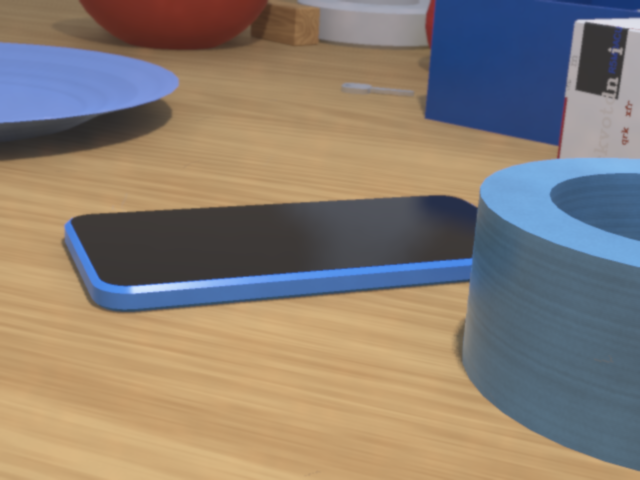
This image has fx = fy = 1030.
1. Depth to the block at x=287, y=24, please. In inches, please.
34.4 inches
2. Report the depth value at the spot at pixel x=586, y=303. In inches, please.
9.1 inches
3. Work out how far the phone at x=270, y=250 is from the camera's viewpoint. In inches, please.
13.4 inches
4. Say which is nearer to the lens: the key at x=370, y=89 or the spot at pixel x=608, y=143.
the spot at pixel x=608, y=143
5. Which is nearer to us in this shot, the spot at pixel x=122, y=305 or the spot at pixel x=526, y=377?
the spot at pixel x=526, y=377
6. Pick the nearer of the spot at pixel x=336, y=397 and the spot at pixel x=329, y=177.
the spot at pixel x=336, y=397
7. Depth reading at the spot at pixel x=255, y=32? In inches, please.
35.7 inches
